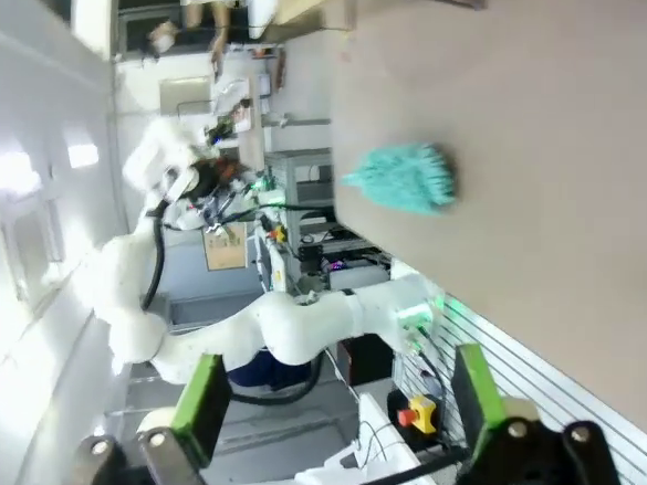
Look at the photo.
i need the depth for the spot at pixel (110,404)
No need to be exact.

369cm

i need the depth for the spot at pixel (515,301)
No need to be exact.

46cm

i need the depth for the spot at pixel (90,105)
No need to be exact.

451cm

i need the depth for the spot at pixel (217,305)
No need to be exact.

576cm

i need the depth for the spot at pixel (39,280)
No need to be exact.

279cm

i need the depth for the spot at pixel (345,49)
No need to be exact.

83cm

